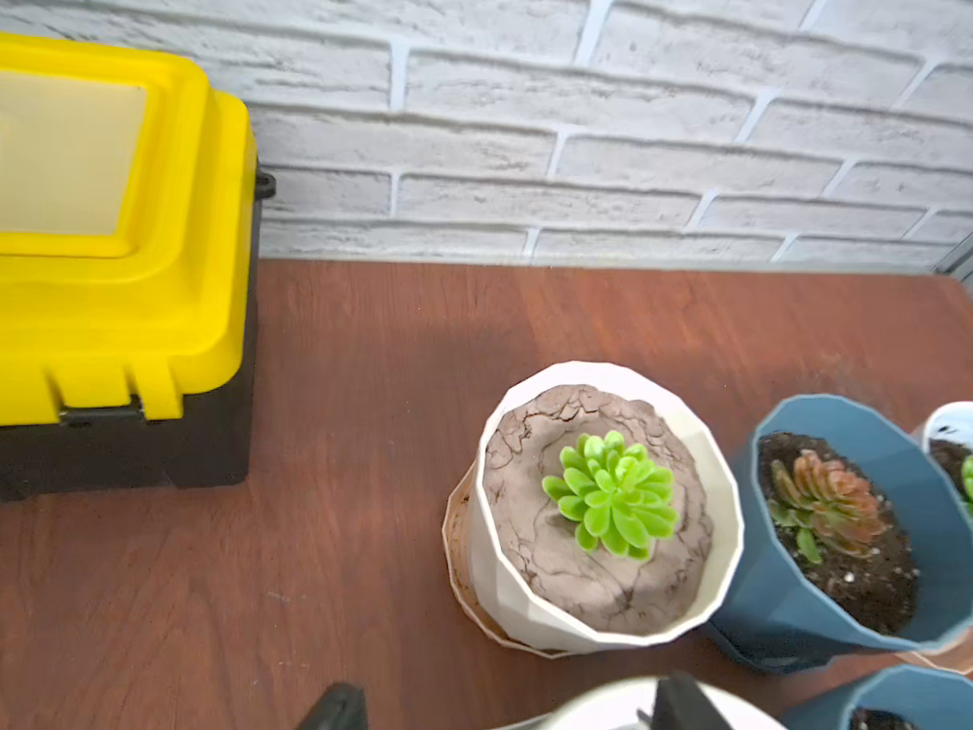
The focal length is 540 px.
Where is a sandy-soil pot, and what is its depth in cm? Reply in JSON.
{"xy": [780, 626], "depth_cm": 29.5}
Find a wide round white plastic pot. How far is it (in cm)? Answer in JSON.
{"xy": [535, 620], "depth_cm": 24.4}
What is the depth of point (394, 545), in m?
0.349
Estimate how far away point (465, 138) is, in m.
0.434
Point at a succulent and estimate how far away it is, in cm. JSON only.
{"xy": [609, 492], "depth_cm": 26.2}
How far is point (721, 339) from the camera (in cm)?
52.0
